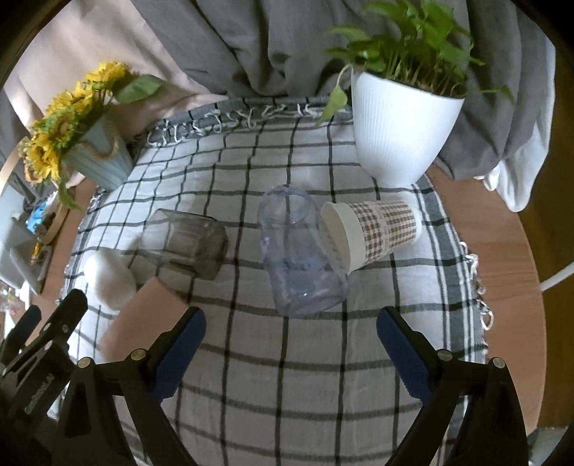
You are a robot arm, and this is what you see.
Operator: What's the straight distance from the checked paper cup near 373,231 over to point 340,357? Roughly is fine.
Robot: The distance separating the checked paper cup near 373,231 and point 340,357 is roughly 5 inches.
Operator: Point 412,82: how much farther than point 403,326? Roughly is fine.
Robot: From the viewpoint, point 412,82 is farther than point 403,326 by approximately 3 inches.
Operator: Guess how far the green plant near 402,133 is from the lens. Roughly is fine.
Robot: The estimated depth of the green plant near 402,133 from the camera is 8 inches.
